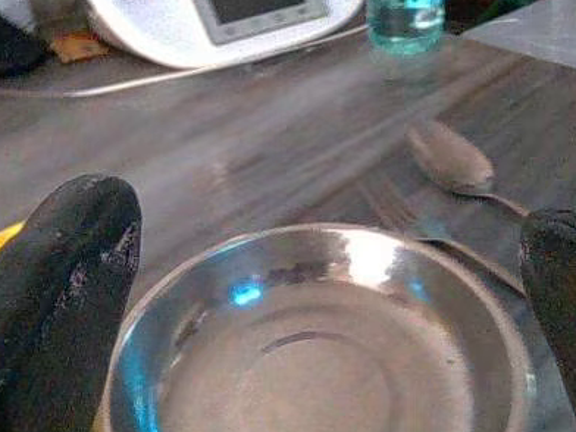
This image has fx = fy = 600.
Answer this for the image: point x=213, y=249 closer to the camera than point x=285, y=150?
A. Yes
B. No

A. Yes

Compare the depth of the plate at pixel x=318, y=379 and point x=268, y=152. Which is farther?
A. point x=268, y=152
B. the plate at pixel x=318, y=379

A. point x=268, y=152

Depth ordering question: point x=420, y=140 in front of point x=19, y=125 relative to the camera?
A. Yes
B. No

A. Yes

Distance of point x=429, y=69 relative to the plate at pixel x=318, y=379?
A. 0.336 m
B. 0.227 m

A. 0.336 m

Point x=285, y=150 and point x=213, y=249: distance?
A. 0.146 m
B. 0.067 m

A. 0.146 m

What is the range offset of point x=429, y=69 behind point x=290, y=324?
A. 0.051 m
B. 0.230 m
C. 0.108 m
D. 0.024 m

B. 0.230 m

How far is point x=19, y=125 to point x=290, y=324?
A. 0.040 m
B. 0.331 m
C. 0.080 m
D. 0.163 m

B. 0.331 m

How much distance lies between point x=420, y=140 and point x=268, y=152, point to point?
A. 0.013 m
B. 0.027 m
C. 0.053 m
D. 0.105 m

D. 0.105 m

